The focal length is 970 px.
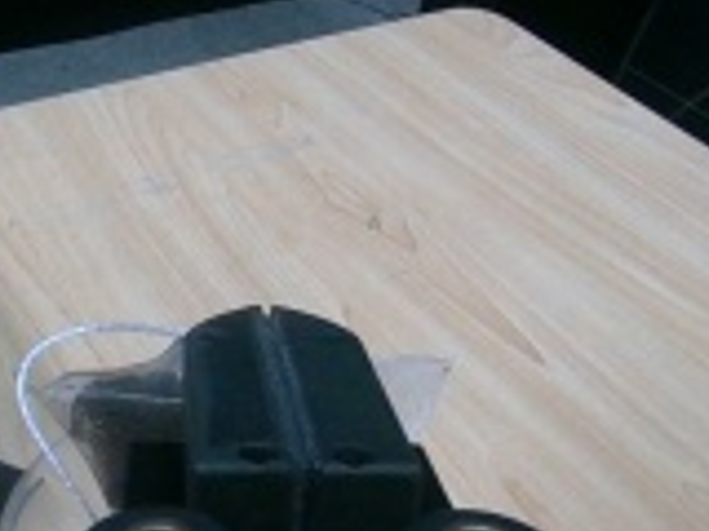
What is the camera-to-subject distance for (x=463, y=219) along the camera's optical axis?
0.43 m

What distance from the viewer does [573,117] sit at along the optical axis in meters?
0.52

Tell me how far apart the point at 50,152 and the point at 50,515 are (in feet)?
0.62

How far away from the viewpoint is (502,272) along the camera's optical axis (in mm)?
410

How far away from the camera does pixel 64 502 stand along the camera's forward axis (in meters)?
0.28

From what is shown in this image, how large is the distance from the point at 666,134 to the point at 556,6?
106.3cm

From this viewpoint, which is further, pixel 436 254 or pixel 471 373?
pixel 436 254

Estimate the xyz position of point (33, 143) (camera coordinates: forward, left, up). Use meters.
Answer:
(0.411, 0.141, 0.054)

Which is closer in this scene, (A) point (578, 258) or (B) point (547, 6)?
(A) point (578, 258)

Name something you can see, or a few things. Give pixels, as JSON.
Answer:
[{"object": "cup", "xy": [64, 400]}]

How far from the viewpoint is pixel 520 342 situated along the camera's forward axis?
37.9 centimetres

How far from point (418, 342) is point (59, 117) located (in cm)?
19.5

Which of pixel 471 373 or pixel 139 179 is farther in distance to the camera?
pixel 139 179

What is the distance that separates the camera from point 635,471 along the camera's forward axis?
34.1 cm

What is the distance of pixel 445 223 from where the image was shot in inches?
16.88

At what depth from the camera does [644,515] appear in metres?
0.33

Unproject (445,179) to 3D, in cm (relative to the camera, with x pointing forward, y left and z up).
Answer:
(45.5, -3.8, 3.8)

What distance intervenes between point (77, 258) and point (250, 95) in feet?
0.50
